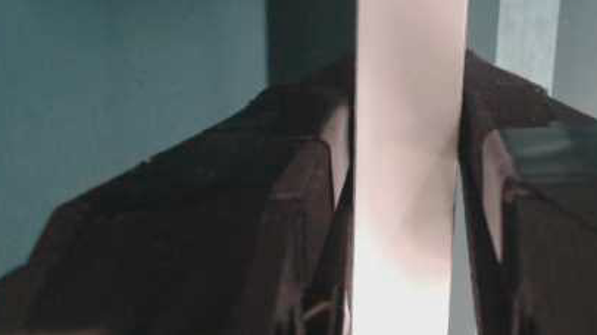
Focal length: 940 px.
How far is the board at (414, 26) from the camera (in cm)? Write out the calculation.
Actual size: about 1.5 cm
Endpoints: (356, 25), (467, 27)
Apparent size = sqrt((467 - 356)^2 + (27 - 25)^2) = 111 px
Distance from the camera = focal length * actual size / apparent size = 940 * 1.5 / 111 = 12.7 cm
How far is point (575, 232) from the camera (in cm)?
7.4
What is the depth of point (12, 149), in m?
0.201
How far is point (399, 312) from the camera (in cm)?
14.1
